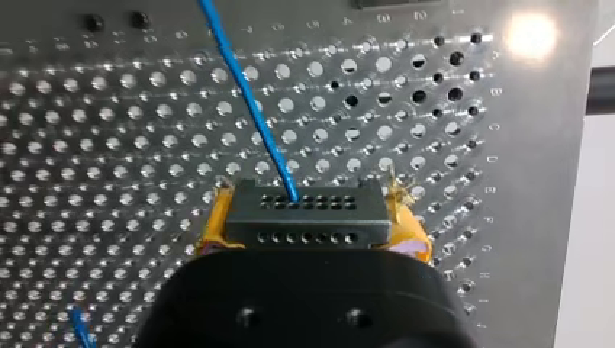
Q1. Has the surface at (222, 152) got more than 45 centimeters of space between it and the camera?
A1. No.

Q2. Could you work out the distance between the surface at (428, 97) and the surface at (222, 152) (cm)?
A2. Approx. 13.7 centimeters.

Q3. At what distance from the camera does the surface at (428, 97) appear (cm)?
A3. Approx. 27.5 centimeters.

Q4. From the camera, how far is the surface at (32, 186) (cm)?
A4. Approx. 31.7 centimeters.

